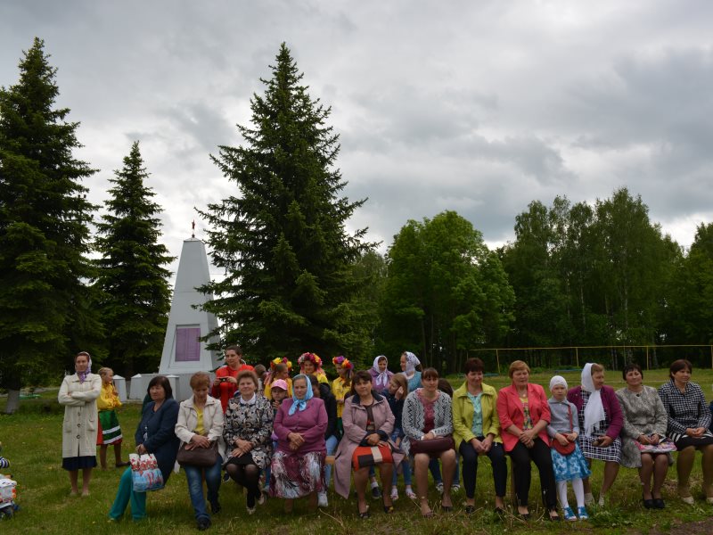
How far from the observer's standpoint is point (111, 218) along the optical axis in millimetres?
25125

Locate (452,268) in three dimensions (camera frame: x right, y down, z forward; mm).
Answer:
(6147, 86, 36219)

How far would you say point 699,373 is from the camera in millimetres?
28484

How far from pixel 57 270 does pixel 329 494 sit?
14879 mm

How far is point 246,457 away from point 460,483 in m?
2.66

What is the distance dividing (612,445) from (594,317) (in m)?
34.1

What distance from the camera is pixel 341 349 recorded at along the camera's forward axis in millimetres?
16578

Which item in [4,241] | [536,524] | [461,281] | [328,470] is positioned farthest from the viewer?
[461,281]

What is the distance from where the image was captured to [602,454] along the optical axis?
18.7 feet

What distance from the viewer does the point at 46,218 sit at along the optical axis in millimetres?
18000

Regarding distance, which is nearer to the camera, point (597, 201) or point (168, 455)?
point (168, 455)

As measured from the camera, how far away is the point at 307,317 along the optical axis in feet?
54.5

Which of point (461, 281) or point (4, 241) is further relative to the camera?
point (461, 281)

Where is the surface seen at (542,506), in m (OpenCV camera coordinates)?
(1.87, 2.41, 5.68)

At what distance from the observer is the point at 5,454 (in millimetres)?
10492

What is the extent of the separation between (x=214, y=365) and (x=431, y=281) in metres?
19.7

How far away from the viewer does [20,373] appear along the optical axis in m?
17.2

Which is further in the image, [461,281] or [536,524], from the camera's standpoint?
[461,281]

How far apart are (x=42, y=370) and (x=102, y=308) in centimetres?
695

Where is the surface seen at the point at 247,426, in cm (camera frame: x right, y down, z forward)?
(-118, 172, 609)

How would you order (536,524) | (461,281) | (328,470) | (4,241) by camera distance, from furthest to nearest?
(461,281)
(4,241)
(328,470)
(536,524)

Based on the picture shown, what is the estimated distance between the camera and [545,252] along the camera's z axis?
40.1 m

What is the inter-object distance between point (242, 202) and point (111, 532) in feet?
42.2
